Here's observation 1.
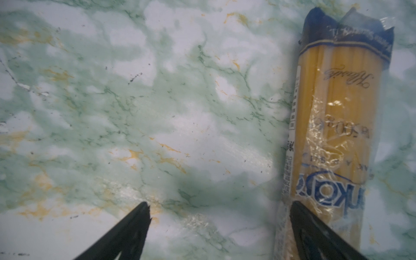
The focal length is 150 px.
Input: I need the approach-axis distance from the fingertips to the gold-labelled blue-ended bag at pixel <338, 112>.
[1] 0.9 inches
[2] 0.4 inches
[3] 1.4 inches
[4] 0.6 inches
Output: 3
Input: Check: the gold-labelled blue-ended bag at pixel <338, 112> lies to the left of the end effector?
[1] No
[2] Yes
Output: 1
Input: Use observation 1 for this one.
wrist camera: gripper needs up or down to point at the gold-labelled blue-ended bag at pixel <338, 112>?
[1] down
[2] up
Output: 2
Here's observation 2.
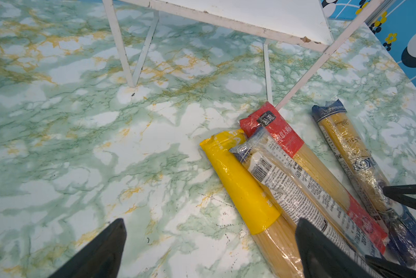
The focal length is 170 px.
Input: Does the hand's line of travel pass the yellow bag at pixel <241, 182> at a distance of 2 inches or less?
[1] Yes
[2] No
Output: 2
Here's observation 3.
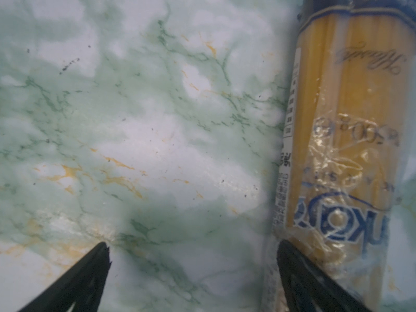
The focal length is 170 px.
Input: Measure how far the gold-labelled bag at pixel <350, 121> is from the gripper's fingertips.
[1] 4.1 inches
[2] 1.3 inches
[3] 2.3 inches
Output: 1
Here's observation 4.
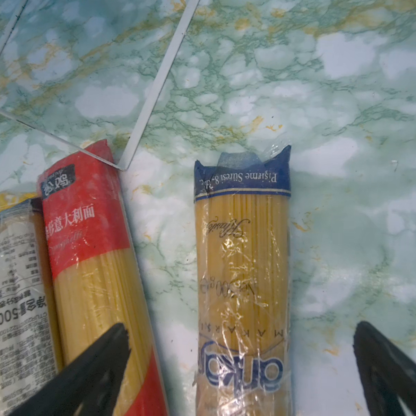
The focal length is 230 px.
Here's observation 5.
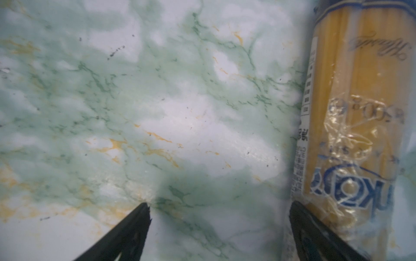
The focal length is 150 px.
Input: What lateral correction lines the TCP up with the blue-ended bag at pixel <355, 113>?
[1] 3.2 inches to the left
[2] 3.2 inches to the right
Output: 2
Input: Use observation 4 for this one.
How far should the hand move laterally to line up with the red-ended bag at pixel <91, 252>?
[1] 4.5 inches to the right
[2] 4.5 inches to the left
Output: 2
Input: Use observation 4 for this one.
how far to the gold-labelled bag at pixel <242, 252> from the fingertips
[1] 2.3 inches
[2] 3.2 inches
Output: 1
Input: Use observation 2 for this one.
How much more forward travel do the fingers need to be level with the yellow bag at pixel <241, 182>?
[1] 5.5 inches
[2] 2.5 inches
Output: 1
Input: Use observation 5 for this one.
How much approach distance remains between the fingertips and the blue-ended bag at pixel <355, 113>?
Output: 0.7 inches
